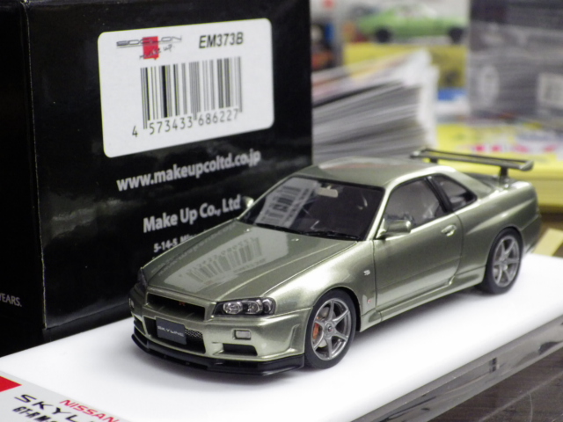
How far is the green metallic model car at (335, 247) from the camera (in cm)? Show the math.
Edges: (131, 338), (531, 165)
Real span ~ 9.1 cm
Span in pixels = sqrt((531 - 131)**2 + (338 - 165)**2) = 436 px
Focal length ~ 1150 px
Distance from the camera = focal length * real span / span in pixels = 1150 * 9.1 / 436 = 24.0 cm
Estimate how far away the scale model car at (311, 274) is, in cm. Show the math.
Edges: (132, 338), (531, 167)
Real span ~ 9.1 cm
Span in pixels = sqrt((531 - 132)**2 + (338 - 167)**2) = 434 px
Distance from the camera = focal length * real span / span in pixels = 1150 * 9.1 / 434 = 24.1 cm
